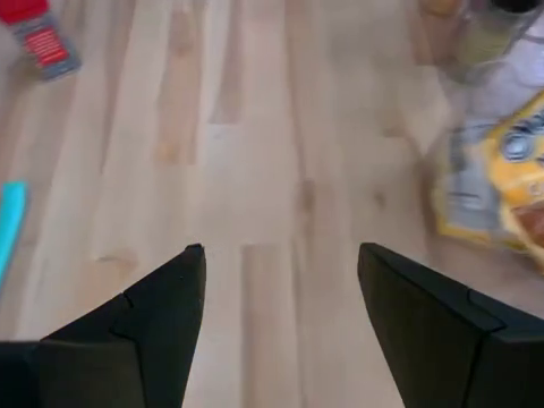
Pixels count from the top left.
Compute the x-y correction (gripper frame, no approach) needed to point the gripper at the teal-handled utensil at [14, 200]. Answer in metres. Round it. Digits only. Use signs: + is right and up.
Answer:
[-0.22, -0.05]
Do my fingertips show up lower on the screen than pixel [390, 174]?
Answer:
yes
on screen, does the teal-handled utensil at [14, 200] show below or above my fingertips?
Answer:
above
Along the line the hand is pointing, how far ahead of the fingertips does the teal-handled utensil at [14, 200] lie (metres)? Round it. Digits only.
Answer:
0.20
